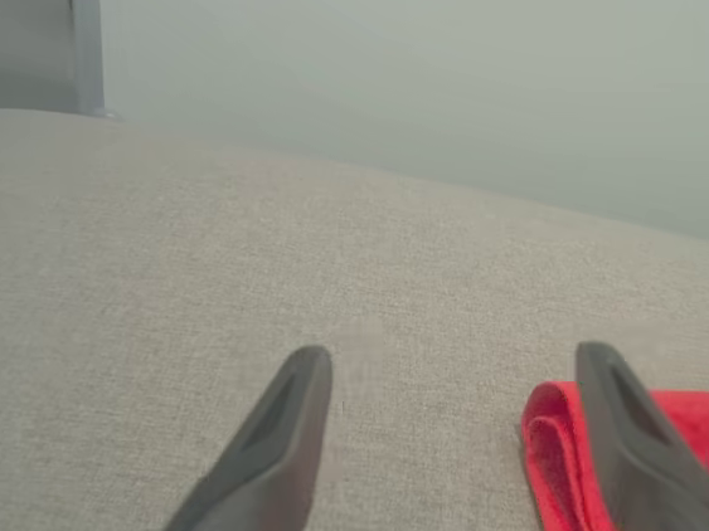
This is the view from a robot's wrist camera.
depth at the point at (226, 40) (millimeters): 705
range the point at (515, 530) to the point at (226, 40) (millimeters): 633
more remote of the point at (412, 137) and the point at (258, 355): point at (412, 137)
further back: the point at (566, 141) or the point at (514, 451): point at (566, 141)
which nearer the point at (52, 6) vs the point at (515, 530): point at (515, 530)
